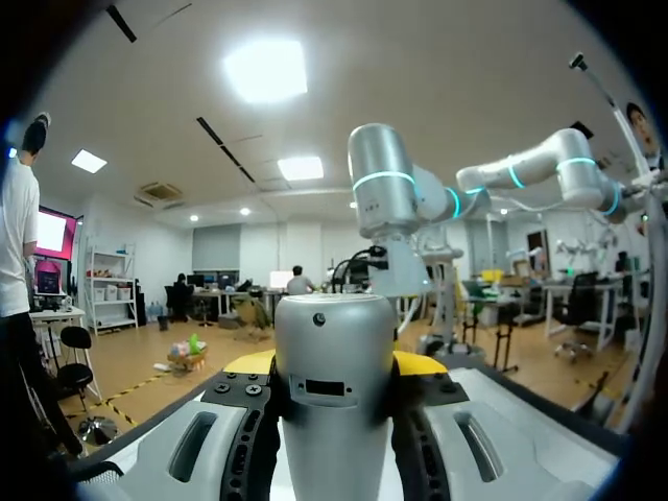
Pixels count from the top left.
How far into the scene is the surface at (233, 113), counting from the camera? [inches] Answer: 66.5 inches
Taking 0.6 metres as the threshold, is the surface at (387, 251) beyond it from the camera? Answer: no
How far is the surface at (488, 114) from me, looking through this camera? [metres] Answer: 1.599 metres
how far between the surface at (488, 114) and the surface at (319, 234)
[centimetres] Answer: 390.4 centimetres
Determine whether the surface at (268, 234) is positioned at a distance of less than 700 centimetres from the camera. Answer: yes
